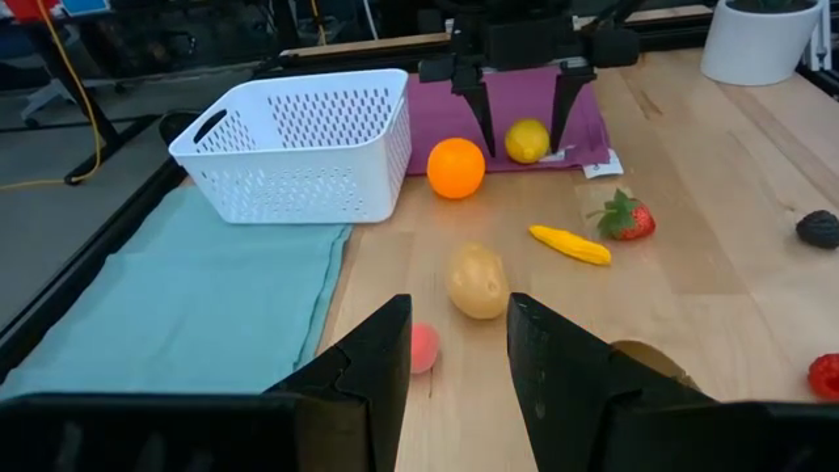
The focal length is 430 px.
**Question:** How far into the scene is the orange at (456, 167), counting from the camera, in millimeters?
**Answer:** 366

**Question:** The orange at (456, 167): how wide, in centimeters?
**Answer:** 5.2

